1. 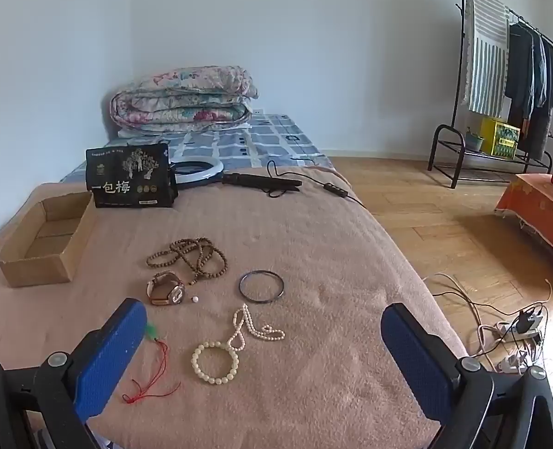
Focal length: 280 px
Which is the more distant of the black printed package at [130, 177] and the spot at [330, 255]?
black printed package at [130, 177]
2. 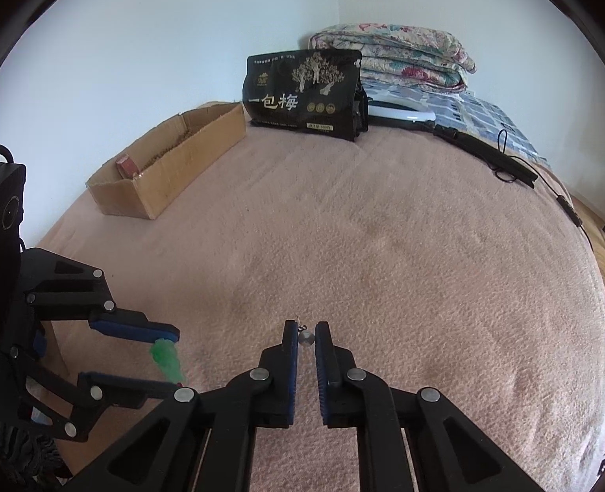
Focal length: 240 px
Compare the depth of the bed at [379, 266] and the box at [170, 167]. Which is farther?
box
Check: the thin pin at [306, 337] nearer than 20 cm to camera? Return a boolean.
True
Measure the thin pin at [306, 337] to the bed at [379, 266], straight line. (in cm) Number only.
8.7
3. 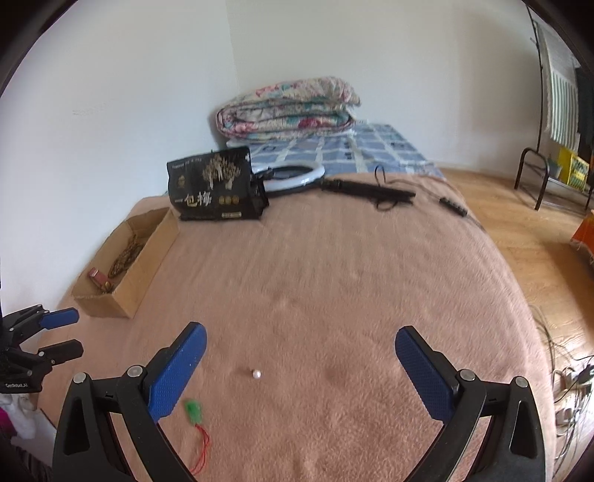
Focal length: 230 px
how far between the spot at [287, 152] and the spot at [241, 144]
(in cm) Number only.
40.2
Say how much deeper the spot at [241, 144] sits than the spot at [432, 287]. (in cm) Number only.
83.6
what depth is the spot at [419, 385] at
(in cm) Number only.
7.5
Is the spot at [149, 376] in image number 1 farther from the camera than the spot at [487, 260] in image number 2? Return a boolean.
True
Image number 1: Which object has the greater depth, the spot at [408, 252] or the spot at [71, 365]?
spot at [408, 252]
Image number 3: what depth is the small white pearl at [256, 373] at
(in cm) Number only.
21.6
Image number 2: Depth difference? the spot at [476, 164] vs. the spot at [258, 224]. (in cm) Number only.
7.6
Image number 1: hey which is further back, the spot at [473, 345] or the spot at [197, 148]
spot at [197, 148]
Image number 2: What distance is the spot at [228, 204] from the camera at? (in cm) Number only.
25.3
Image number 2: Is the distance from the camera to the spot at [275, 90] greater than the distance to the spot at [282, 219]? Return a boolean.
True
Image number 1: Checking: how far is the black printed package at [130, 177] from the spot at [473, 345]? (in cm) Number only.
107.3
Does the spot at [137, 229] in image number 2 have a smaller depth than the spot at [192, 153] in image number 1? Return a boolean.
True
